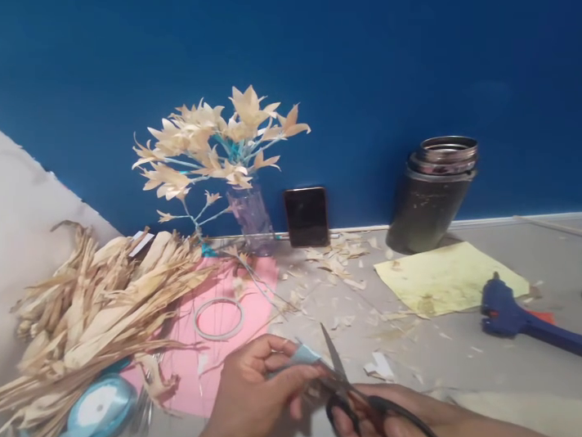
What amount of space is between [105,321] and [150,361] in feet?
0.35

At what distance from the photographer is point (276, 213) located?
1.652 ft

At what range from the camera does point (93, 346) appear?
295 millimetres

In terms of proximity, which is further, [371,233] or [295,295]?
[371,233]

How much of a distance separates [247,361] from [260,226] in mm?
282

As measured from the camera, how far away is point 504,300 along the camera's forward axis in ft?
1.33

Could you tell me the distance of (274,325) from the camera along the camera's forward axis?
0.40 meters

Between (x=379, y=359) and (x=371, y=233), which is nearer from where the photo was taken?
(x=379, y=359)

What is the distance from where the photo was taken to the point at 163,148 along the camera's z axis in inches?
12.76

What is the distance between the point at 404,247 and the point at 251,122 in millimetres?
397

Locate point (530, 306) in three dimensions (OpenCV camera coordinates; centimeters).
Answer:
(32.3, 16.2, 42.3)

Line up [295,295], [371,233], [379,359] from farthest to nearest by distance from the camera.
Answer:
[371,233]
[295,295]
[379,359]

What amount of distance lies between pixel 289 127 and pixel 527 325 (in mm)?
435

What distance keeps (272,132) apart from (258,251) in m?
0.31

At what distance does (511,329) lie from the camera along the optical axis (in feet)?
1.21

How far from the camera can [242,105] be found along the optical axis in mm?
268

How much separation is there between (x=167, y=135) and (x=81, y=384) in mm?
469

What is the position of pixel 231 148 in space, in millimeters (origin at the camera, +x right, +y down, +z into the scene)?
(-77, -119, 327)

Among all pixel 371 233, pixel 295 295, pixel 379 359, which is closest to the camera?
pixel 379 359

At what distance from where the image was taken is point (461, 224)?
1.873ft

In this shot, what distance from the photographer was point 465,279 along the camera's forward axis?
45.7 cm

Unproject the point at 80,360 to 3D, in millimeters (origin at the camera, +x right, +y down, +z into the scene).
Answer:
(-271, 245, 279)
